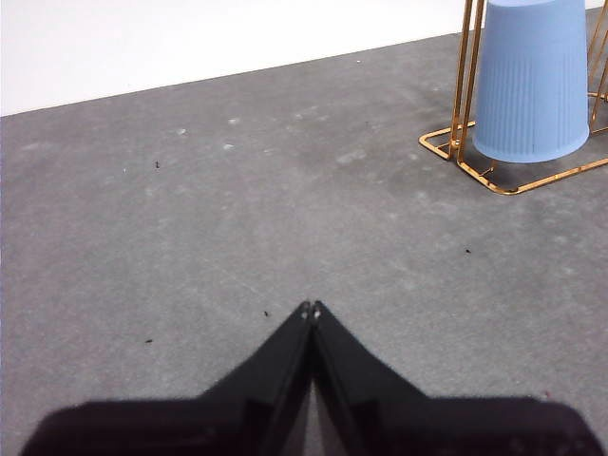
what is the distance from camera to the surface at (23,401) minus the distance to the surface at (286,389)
~14.9 centimeters
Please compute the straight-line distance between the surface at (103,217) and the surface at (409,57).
~50.8 centimeters
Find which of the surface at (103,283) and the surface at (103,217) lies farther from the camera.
the surface at (103,217)
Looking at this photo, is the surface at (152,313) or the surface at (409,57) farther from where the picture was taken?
the surface at (409,57)
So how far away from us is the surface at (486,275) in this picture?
~27.9 centimeters
